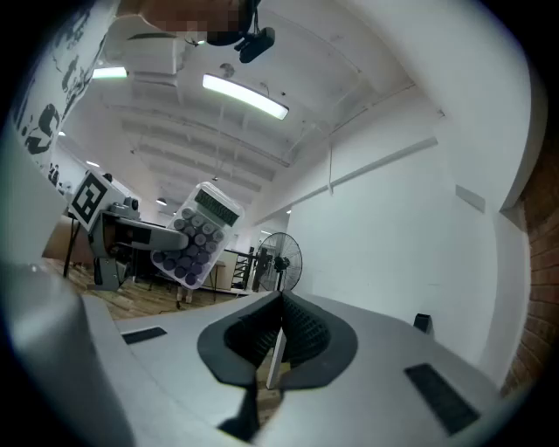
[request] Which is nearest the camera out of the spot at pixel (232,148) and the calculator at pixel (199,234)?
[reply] the calculator at pixel (199,234)
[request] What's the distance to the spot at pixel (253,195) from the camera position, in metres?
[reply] 5.265 m
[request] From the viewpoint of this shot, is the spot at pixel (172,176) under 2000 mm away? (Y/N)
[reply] N
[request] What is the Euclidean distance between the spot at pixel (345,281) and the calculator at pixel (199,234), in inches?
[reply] 52.6 in
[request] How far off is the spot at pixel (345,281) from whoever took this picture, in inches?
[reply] 45.0 in
